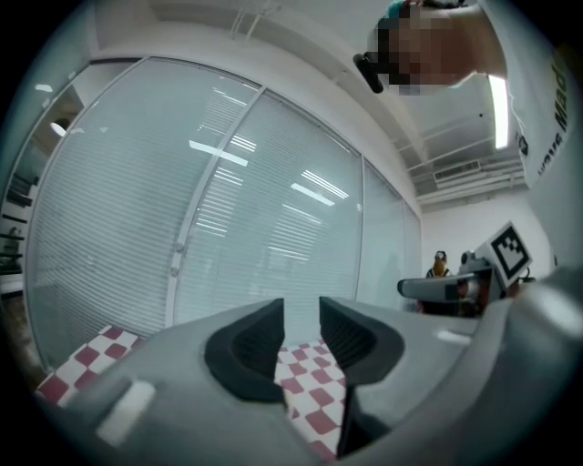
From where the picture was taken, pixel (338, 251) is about 946 millimetres away.
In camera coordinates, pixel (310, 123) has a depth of 986 millimetres.
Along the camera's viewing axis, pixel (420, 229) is 2346 millimetres out.
